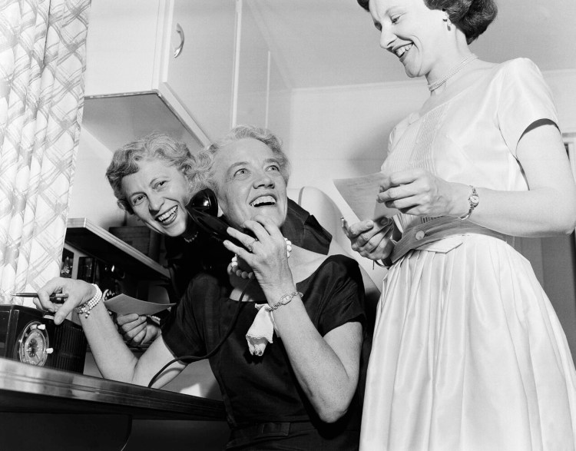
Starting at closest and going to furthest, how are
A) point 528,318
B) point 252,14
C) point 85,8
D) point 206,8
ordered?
1. point 528,318
2. point 85,8
3. point 206,8
4. point 252,14

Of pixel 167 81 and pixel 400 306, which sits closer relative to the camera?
pixel 400 306

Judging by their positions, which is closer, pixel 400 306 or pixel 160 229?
pixel 400 306

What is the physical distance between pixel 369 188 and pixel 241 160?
464 mm

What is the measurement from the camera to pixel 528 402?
0.90 metres

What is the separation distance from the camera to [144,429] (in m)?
1.87

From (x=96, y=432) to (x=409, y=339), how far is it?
2.54ft

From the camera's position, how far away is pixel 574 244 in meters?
2.84

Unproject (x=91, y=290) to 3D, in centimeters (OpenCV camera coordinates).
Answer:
(-39, 13, 130)

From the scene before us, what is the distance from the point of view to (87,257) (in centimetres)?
199

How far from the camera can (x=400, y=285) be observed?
1091 millimetres

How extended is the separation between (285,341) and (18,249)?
0.64 m

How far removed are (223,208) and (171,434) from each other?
31.8 inches

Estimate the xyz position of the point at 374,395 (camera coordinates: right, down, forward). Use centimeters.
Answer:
(13, 26, 101)

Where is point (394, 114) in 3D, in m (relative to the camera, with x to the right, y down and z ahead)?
(0.52, -0.54, 3.19)

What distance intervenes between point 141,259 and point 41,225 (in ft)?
1.74

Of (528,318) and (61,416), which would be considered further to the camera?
(61,416)

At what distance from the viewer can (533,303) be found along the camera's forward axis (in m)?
0.97

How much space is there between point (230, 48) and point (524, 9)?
47.2 inches

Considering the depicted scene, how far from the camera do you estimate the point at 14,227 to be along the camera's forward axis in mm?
1342

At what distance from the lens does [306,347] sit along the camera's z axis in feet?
3.38

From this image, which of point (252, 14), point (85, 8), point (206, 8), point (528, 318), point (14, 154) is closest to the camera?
point (528, 318)

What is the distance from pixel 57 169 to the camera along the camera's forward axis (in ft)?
5.12
